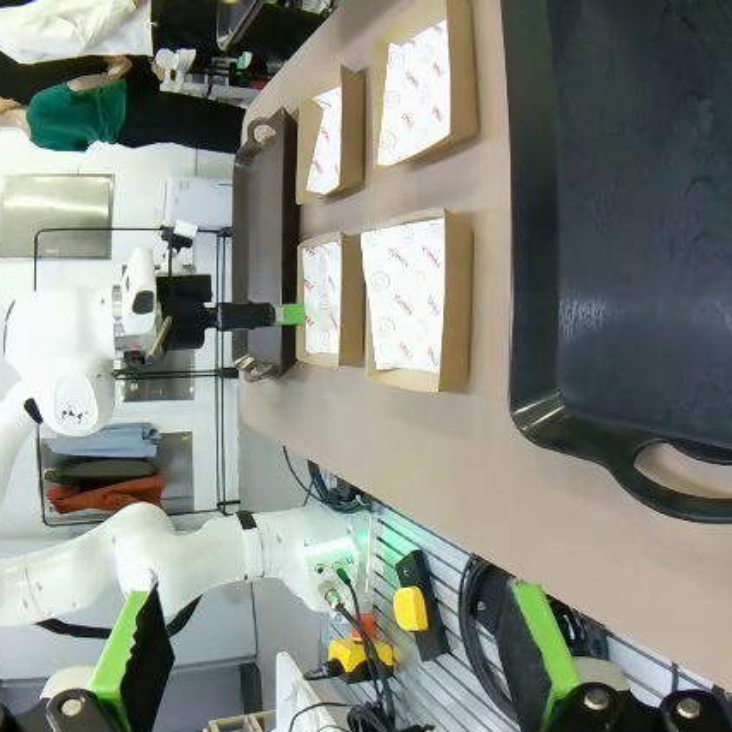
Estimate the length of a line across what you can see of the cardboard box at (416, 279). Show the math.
Physical size ≈ 14.9 cm
Edges: (416, 213), (416, 390)
Apparent size = 390 − 213 = 177 px
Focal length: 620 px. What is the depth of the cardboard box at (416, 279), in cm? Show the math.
Distance = focal length × physical size ÷ apparent size = 620 × 14.9 ÷ 177 = 52.2 cm
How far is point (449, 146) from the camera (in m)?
0.478
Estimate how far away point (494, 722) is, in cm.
68.1
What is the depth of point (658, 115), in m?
0.279
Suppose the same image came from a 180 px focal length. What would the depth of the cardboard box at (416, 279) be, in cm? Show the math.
Distance = focal length × physical size ÷ apparent size = 180 × 14.9 ÷ 177 = 15.2 cm
